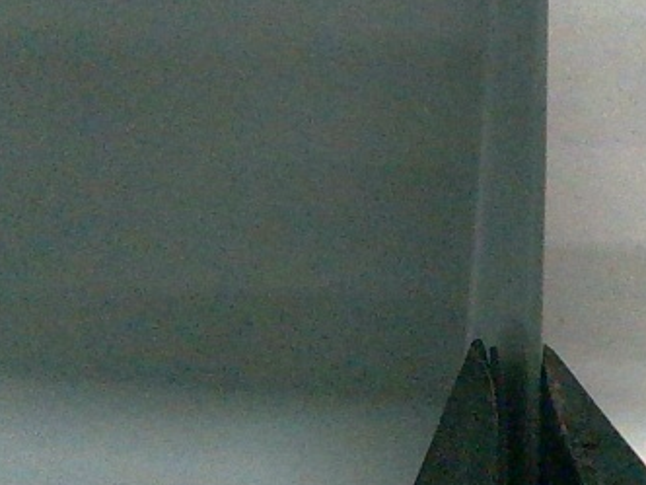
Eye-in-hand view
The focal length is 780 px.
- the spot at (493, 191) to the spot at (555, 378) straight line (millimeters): 43
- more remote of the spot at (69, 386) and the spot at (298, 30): spot at (298, 30)
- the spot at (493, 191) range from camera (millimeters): 124
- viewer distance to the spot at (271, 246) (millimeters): 122
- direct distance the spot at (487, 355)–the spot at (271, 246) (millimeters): 43
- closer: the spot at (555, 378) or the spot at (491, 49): spot at (555, 378)
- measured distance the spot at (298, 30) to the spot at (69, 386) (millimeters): 72
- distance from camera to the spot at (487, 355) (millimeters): 92
